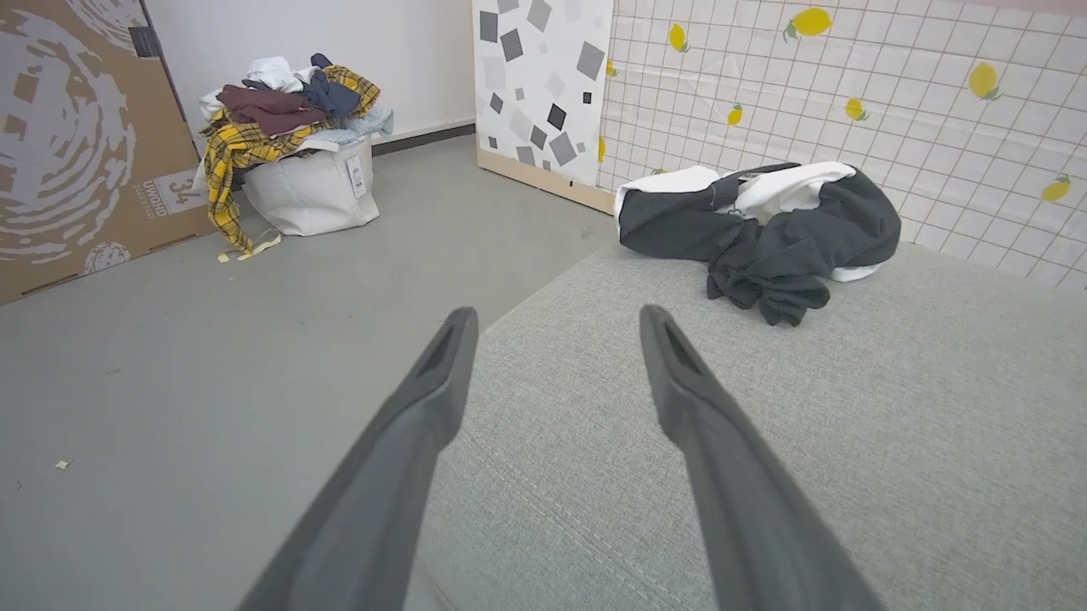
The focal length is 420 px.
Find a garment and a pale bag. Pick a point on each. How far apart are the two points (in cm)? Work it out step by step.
Garment: pixel (273, 109), depth ~ 93.0 cm
Pale bag: pixel (307, 192), depth ~ 107.2 cm
Difference across the image ~ 15.8 cm
Depth difference = 107.2 - 93.0 = 14.2 cm
Total distance = sqrt(difference across the image**2 + depth difference**2) = sqrt(15.8**2 + 14.2**2) = 21.2 cm
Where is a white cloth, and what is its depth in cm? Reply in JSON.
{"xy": [269, 69], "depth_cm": 96.8}
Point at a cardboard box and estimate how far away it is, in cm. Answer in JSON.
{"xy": [99, 202], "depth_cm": 92.9}
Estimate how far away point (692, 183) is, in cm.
40.2
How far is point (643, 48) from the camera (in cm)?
101.9
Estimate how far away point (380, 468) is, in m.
0.067
